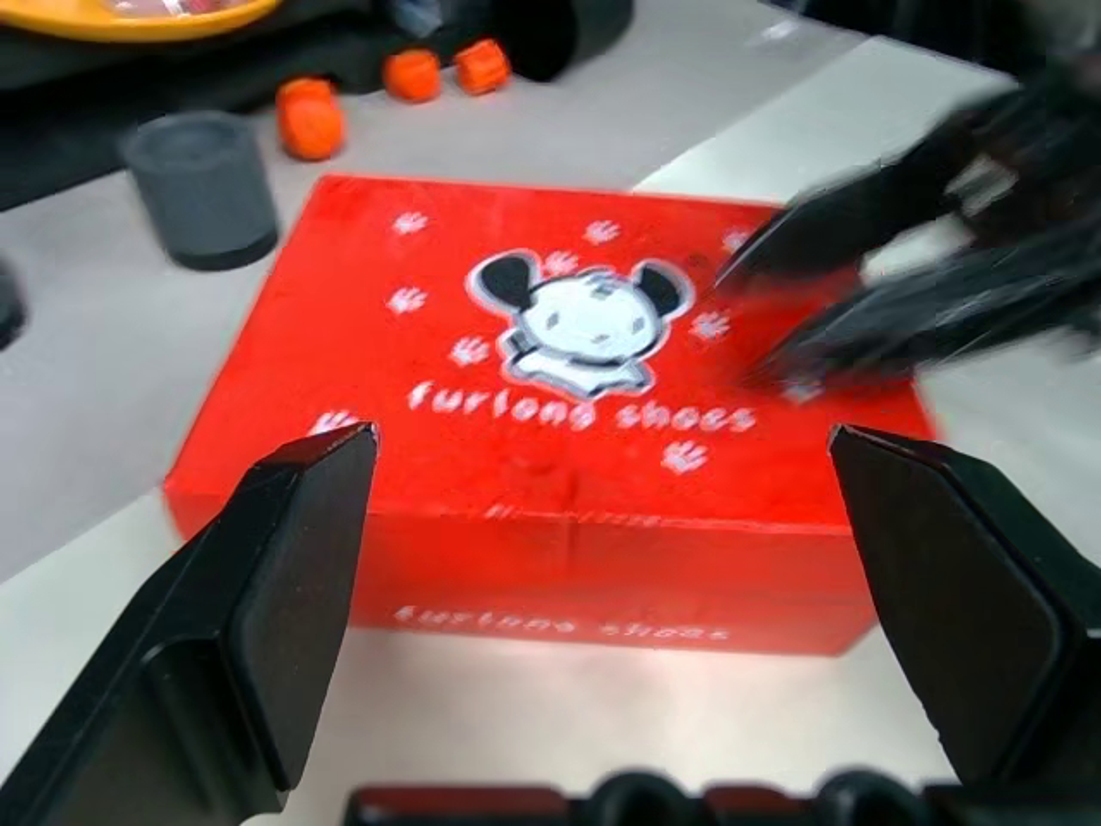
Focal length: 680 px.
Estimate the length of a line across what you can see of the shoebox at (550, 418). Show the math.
Real size ≈ 16.4 cm
Edges: (536, 637), (565, 192)
Size in the image = √((565 - 536)² + (637 - 192)²) = 446 px
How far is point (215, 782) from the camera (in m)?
0.06
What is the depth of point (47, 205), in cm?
38.7
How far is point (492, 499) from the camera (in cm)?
17.2
